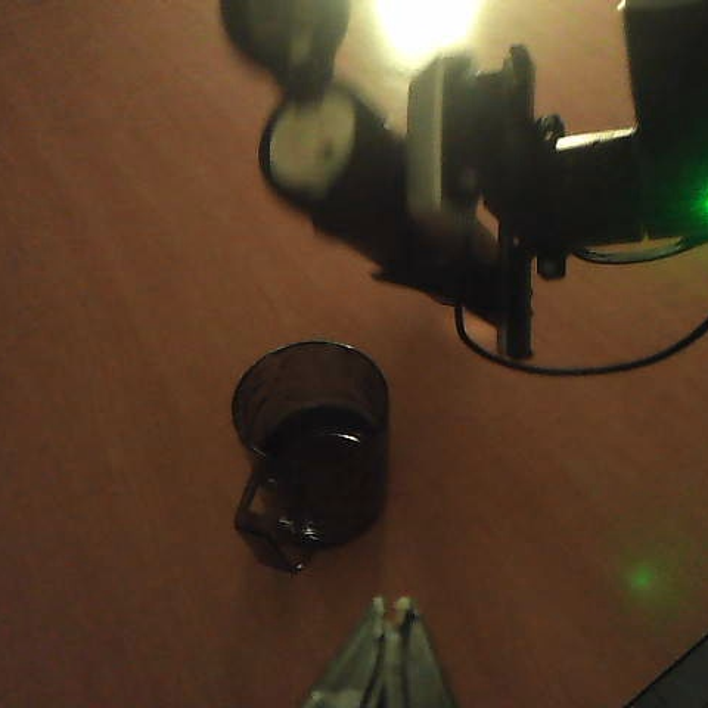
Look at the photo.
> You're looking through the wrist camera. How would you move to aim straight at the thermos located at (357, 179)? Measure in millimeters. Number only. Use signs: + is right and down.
[-36, -4]
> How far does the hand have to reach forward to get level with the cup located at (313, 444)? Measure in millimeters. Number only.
263
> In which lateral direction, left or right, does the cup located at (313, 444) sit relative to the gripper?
left
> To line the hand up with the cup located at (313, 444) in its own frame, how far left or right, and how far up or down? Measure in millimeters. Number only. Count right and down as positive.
[-79, 164]
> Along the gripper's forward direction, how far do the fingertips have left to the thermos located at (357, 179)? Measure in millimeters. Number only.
231
